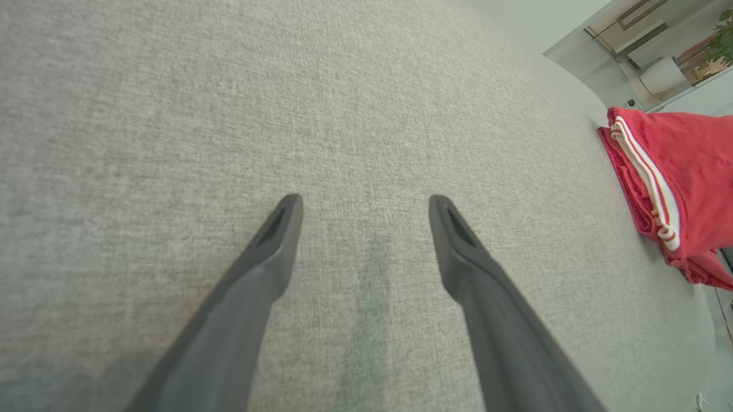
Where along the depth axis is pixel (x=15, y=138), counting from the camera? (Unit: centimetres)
7.1 centimetres
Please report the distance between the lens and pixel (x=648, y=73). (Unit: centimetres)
318.5 centimetres
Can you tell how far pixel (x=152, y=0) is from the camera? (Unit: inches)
4.1 inches
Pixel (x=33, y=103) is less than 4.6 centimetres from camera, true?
No
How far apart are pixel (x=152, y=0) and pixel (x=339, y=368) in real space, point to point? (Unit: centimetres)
14.3 centimetres
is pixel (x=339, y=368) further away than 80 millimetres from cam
Yes
